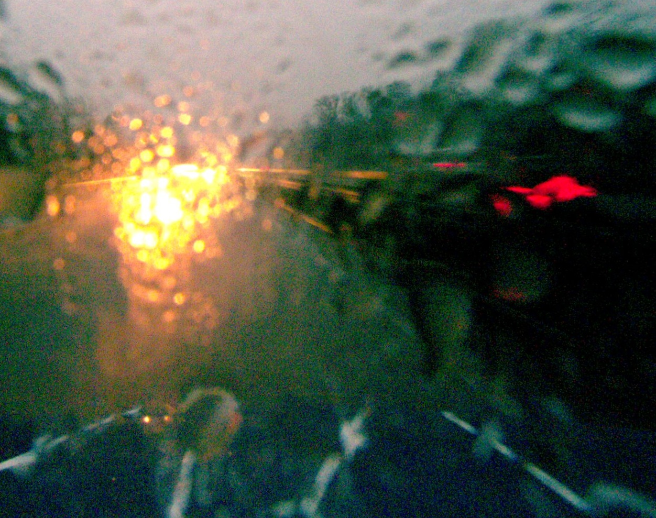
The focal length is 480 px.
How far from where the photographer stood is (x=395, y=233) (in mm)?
10924

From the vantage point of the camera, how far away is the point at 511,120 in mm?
65686

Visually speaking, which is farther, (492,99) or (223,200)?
(492,99)

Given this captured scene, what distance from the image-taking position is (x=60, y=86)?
213 feet

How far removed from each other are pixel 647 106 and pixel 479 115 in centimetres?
2270

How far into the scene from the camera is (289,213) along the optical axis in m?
16.5

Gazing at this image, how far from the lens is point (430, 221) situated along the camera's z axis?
8.46m

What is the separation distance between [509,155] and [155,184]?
21.3m

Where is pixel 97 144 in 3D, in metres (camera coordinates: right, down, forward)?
(-34.79, -16.79, 65.59)

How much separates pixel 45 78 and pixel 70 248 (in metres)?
61.1

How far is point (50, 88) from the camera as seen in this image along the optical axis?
56.7 m

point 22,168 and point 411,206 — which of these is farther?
point 22,168

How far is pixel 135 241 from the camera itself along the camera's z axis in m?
10.5

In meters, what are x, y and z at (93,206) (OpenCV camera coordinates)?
(-10.79, -2.23, 20.28)

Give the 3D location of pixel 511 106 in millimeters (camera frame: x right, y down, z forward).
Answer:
(22319, -19417, 65371)

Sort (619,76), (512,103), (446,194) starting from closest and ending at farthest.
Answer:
1. (446,194)
2. (619,76)
3. (512,103)

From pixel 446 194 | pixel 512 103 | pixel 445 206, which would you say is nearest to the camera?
pixel 446 194

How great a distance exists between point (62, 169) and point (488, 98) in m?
53.4

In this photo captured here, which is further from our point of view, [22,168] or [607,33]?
[607,33]

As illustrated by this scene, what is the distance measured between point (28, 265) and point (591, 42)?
52305mm

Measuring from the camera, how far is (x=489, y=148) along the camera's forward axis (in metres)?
19.9

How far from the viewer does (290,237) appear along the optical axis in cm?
1106

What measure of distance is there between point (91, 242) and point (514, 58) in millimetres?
65357
